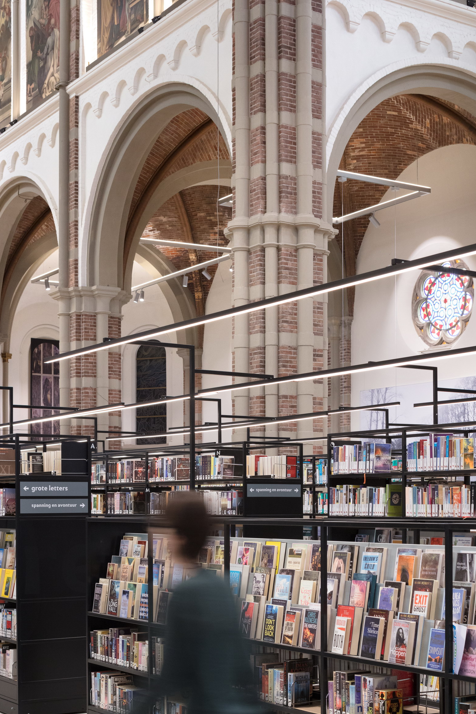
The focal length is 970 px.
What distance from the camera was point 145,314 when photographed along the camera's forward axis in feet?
85.0

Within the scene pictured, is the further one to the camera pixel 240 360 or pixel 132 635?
pixel 240 360

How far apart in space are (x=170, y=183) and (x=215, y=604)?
49.6 ft

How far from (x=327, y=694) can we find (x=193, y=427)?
2.20m

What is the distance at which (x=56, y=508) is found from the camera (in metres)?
7.23

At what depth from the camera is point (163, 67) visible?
13.2 meters

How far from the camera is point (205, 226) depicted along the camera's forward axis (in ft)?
72.9

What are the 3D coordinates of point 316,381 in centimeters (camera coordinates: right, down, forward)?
(90, 28, 1099)

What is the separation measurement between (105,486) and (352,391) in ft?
28.8

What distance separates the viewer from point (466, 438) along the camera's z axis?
9.42 meters

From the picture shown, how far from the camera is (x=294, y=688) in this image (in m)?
4.46

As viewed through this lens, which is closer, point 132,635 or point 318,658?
point 318,658

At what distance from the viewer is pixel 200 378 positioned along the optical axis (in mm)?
19278

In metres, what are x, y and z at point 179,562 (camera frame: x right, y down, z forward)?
(-0.17, 0.60, 2.84)

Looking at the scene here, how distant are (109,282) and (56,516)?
8119mm

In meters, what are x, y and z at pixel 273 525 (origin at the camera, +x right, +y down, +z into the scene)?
(0.25, 1.18, 6.78)

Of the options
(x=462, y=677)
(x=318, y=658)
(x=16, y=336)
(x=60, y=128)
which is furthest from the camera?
(x=16, y=336)

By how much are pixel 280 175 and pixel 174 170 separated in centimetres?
636

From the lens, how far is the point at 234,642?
2731 millimetres

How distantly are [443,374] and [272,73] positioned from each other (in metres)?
7.48

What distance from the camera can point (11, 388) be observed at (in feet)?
36.9

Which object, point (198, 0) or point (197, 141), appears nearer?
point (198, 0)

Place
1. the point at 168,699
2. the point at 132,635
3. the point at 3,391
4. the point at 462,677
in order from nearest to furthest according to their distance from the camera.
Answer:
the point at 168,699, the point at 462,677, the point at 132,635, the point at 3,391
